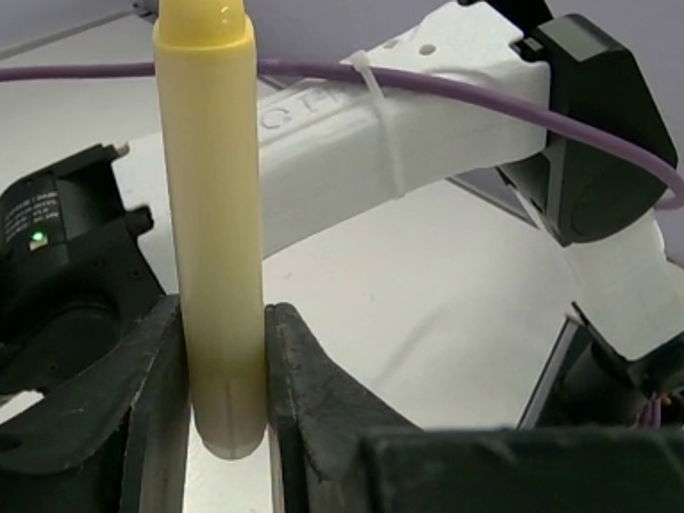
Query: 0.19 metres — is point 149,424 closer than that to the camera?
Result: Yes
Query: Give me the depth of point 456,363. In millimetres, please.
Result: Estimated at 645 millimetres.
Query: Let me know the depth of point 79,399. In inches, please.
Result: 3.5 inches or so.
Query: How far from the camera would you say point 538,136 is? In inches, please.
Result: Its depth is about 12.3 inches.
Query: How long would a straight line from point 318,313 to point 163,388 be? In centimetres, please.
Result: 54.7 centimetres
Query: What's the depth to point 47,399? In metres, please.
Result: I'd estimate 0.085 metres.
